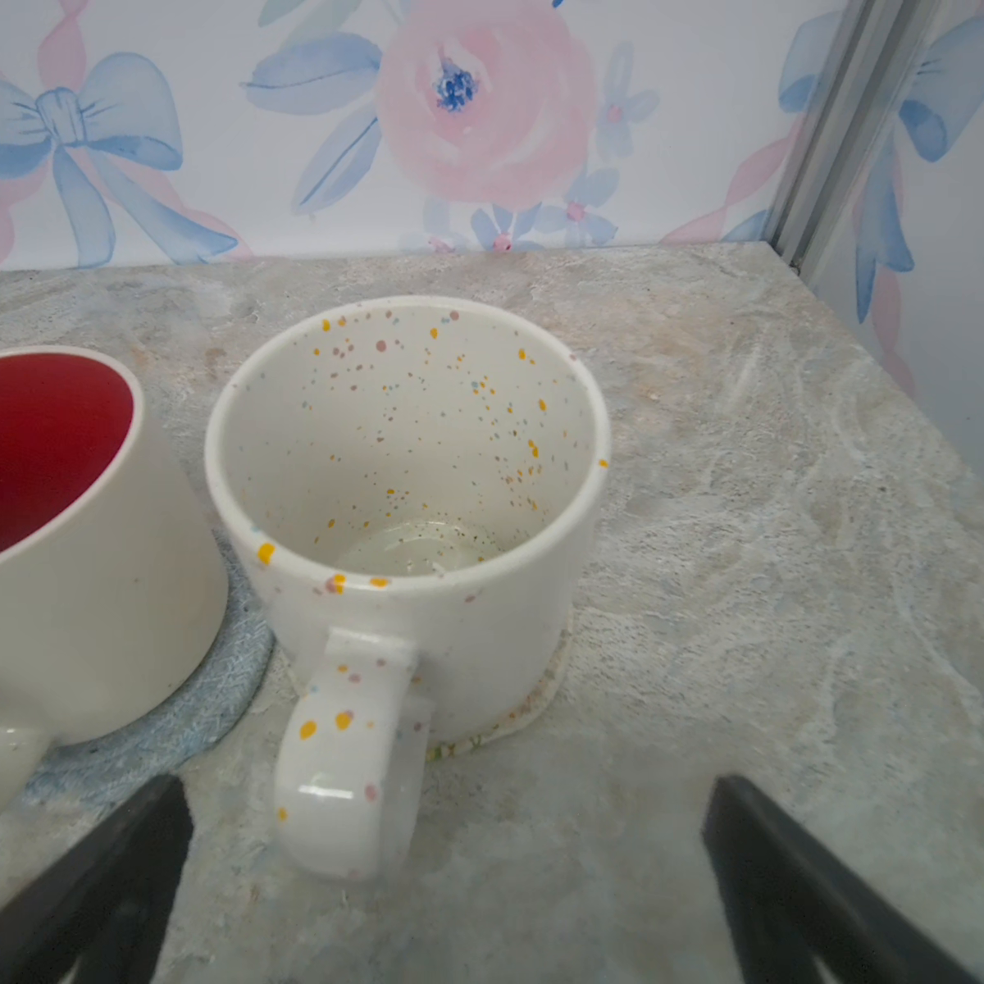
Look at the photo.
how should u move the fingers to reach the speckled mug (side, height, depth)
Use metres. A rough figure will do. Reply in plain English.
0.01 m to the left, 0.02 m up and 0.11 m forward in the gripper frame.

